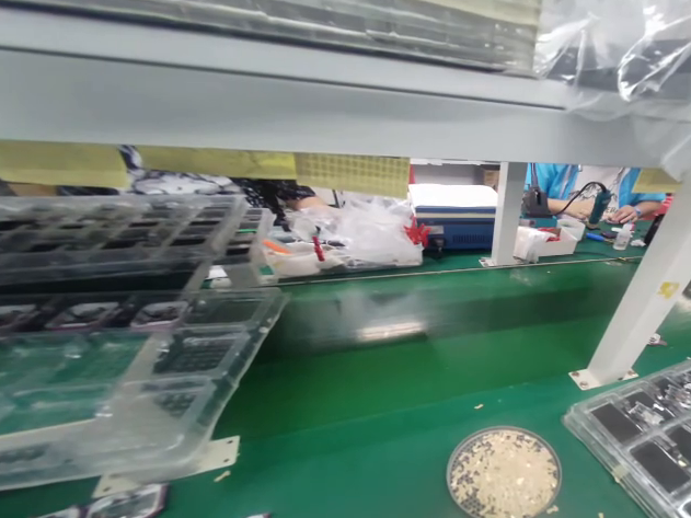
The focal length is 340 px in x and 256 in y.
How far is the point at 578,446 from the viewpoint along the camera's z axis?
10.91 inches

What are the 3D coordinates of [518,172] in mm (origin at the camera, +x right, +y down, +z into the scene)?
(293, -220, 608)

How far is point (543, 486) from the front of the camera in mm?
251

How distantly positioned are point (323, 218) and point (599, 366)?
0.689 meters

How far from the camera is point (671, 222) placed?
22.2 centimetres

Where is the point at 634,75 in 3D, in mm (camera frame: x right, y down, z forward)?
(124, -117, 139)

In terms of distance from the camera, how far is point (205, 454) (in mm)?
413

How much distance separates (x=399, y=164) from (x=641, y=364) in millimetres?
575

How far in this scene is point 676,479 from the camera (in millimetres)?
197

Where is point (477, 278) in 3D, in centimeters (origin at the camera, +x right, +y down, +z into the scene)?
(28.4, 4.9, 79.0)

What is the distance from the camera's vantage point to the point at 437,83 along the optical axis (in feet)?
0.672

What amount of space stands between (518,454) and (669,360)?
320mm

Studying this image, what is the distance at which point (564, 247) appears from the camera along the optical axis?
2.444 feet

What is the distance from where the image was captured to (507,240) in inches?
27.13

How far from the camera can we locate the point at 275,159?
63.4cm

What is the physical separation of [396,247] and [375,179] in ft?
0.634
